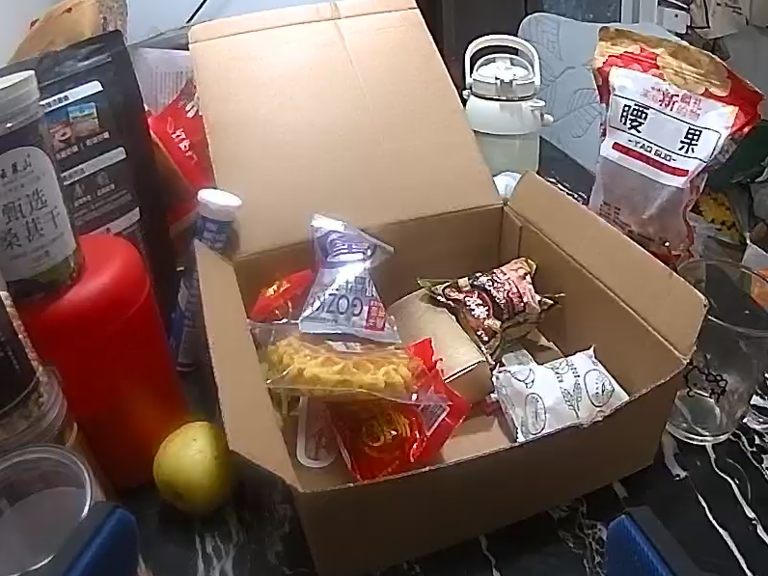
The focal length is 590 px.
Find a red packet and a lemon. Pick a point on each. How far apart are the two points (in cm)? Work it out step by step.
Red packet: pixel (389, 434), depth ≈ 36.6 cm
Lemon: pixel (193, 466), depth ≈ 33.6 cm
Difference across the image ≈ 11.8 cm
Depth difference = 36.6 - 33.6 = 3.0 cm
Distance = √(difference across the image² + depth difference²) = √(11.8² + 3.0²) = 12.2 cm
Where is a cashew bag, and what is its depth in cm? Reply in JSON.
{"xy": [663, 139], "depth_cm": 45.0}
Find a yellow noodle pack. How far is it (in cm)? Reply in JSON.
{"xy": [340, 367], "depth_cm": 34.3}
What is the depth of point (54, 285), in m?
0.290
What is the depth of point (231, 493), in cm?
37.4
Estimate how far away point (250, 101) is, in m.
0.477
